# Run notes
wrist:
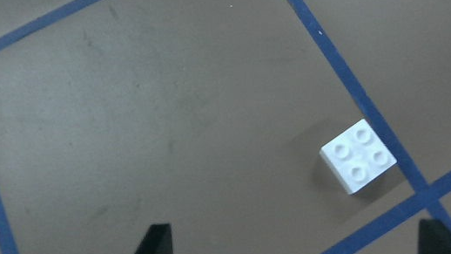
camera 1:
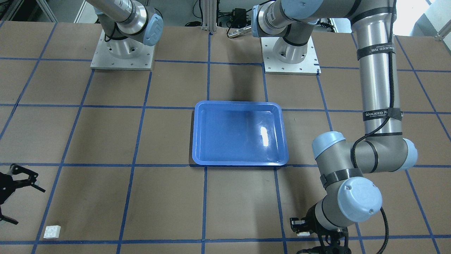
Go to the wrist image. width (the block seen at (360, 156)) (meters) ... 0.034
